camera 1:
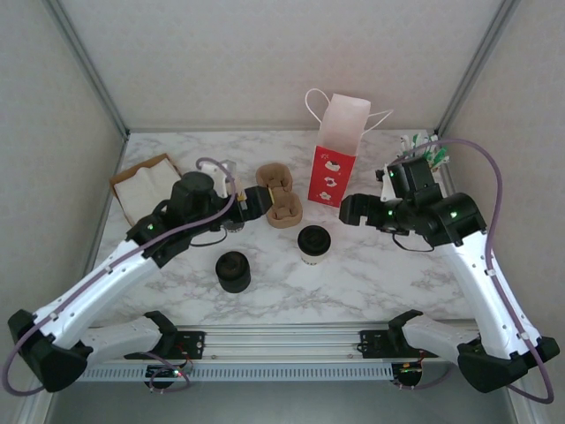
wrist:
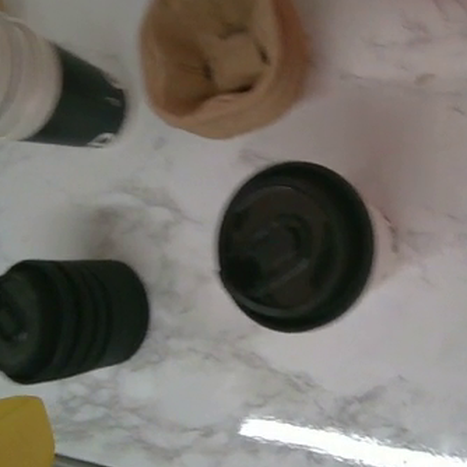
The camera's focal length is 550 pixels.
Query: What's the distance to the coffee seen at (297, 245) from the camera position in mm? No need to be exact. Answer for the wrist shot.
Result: 270mm
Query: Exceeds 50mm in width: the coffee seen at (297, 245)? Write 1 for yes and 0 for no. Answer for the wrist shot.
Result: 1
